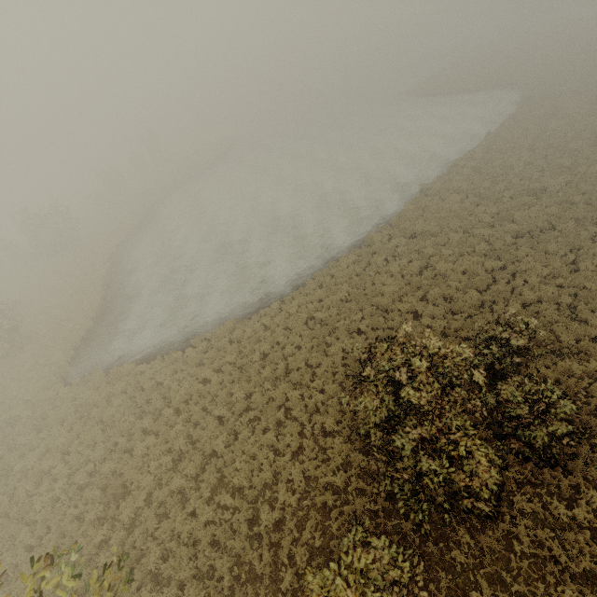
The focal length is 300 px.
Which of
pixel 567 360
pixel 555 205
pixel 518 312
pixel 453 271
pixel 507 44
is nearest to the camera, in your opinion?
pixel 567 360

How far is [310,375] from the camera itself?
13289 millimetres

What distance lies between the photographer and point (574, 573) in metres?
6.98

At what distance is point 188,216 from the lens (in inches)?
1361

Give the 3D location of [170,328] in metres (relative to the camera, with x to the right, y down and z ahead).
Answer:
(-8.33, 1.97, 19.38)

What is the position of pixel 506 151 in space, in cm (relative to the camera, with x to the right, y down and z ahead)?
(1640, -1156, 2348)

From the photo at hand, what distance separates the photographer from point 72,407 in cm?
1591

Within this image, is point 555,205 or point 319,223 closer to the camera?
point 555,205

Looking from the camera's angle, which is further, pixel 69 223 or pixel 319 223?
pixel 69 223

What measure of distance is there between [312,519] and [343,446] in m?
2.33

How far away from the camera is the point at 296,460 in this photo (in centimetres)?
1092

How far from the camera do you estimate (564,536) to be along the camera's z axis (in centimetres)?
760

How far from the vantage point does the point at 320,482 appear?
1017 centimetres

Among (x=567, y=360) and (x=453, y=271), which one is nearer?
(x=567, y=360)

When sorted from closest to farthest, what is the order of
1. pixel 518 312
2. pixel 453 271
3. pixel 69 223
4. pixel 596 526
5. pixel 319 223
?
pixel 596 526 < pixel 518 312 < pixel 453 271 < pixel 319 223 < pixel 69 223

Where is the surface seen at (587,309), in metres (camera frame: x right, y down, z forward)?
(11.56, 0.43, 11.95)

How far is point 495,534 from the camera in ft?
26.5

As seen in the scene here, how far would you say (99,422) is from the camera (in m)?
14.9

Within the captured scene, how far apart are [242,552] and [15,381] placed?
773 inches

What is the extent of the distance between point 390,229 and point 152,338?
17.2 meters
